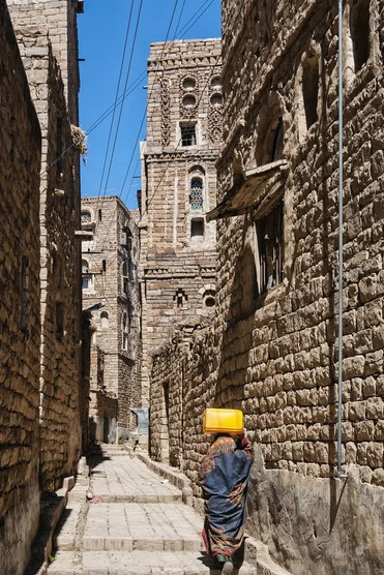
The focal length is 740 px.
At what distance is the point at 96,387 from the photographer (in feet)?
109

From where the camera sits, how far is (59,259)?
11193 millimetres

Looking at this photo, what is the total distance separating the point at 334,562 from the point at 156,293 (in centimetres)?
2070

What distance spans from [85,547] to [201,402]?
13.1ft

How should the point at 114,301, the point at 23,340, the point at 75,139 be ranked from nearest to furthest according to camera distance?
1. the point at 23,340
2. the point at 75,139
3. the point at 114,301

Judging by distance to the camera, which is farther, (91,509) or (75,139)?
(75,139)

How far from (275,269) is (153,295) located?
18079 millimetres

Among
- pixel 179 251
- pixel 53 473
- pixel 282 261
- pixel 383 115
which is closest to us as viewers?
pixel 383 115

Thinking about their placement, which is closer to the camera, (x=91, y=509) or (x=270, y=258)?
(x=270, y=258)

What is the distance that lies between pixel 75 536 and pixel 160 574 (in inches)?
53.7

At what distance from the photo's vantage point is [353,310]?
5.39 metres

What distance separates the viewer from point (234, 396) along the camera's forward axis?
9288 millimetres

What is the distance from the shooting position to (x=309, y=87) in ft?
23.3

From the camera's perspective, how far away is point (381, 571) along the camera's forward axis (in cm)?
468

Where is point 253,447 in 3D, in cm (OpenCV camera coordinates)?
(67, 176, 818)

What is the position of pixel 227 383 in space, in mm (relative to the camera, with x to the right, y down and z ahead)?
(462, 1257, 9750)

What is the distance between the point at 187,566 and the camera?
7551 millimetres

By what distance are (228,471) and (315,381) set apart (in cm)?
167

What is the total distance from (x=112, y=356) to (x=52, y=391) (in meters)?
35.4

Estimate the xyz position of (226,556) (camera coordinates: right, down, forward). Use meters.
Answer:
(0.32, 2.56, 7.04)

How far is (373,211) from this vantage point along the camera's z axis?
16.9 feet

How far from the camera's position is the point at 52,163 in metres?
10.1

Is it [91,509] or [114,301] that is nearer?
[91,509]
